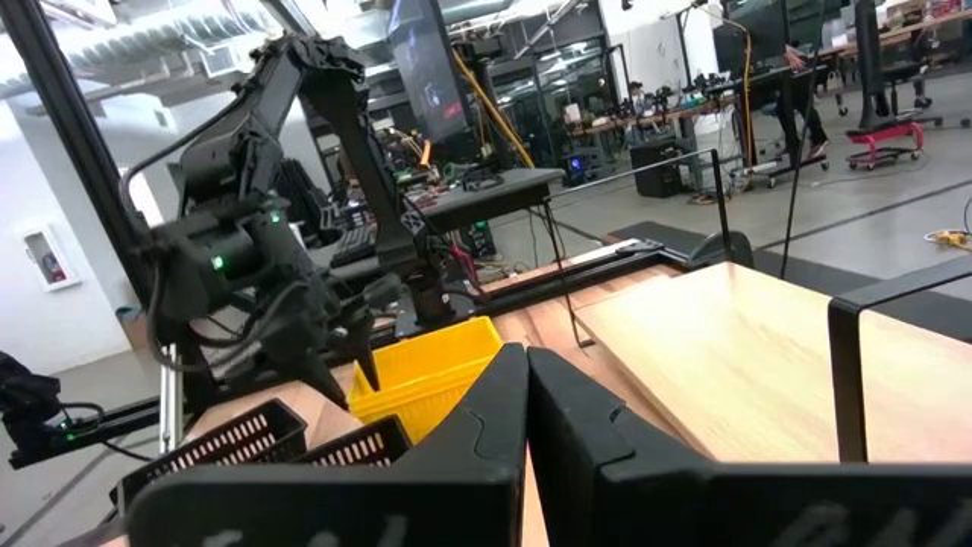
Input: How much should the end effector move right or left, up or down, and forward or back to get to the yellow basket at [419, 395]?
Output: 70 mm left, 211 mm down and 296 mm forward, relative to the hand.
